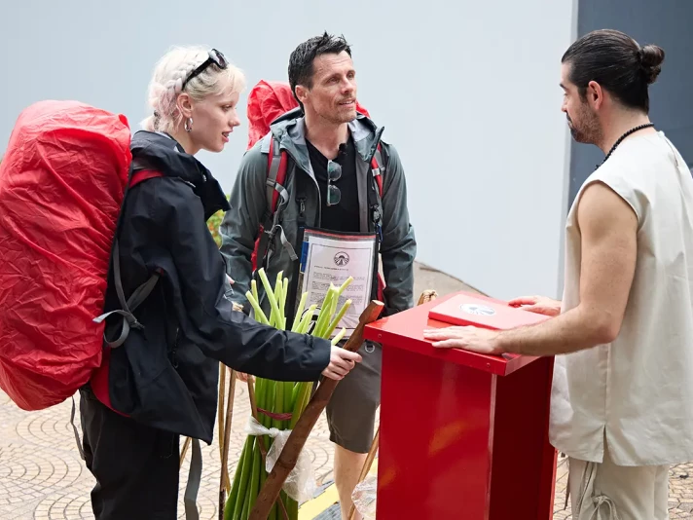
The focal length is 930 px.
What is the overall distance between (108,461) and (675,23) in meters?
6.92

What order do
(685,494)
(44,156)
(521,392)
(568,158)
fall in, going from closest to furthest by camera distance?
1. (44,156)
2. (521,392)
3. (685,494)
4. (568,158)

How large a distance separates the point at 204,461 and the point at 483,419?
276 centimetres

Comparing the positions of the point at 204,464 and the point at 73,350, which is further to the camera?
the point at 204,464

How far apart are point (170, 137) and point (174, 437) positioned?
2.97ft

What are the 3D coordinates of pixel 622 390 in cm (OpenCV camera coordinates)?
(77, 36, 258)

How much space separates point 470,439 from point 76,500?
257 cm

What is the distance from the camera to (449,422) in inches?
102

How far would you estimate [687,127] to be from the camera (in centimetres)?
854

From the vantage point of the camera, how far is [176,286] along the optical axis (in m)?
2.60

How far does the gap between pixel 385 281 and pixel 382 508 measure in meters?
1.25

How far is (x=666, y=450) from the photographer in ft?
8.45

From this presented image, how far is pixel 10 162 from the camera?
2512mm

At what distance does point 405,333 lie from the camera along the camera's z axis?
262cm

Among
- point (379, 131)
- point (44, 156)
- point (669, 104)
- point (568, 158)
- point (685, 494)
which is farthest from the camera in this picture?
point (669, 104)

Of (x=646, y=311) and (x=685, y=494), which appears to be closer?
(x=646, y=311)

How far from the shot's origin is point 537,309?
9.86 feet

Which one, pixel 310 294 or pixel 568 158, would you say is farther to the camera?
pixel 568 158

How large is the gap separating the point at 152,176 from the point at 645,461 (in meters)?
1.58

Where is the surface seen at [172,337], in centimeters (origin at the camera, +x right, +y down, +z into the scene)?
(-51, 23, 272)

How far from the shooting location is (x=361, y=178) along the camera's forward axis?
3.61 m

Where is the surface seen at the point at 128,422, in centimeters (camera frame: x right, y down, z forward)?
(-65, 48, 276)

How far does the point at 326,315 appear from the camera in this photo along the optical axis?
3.00 m
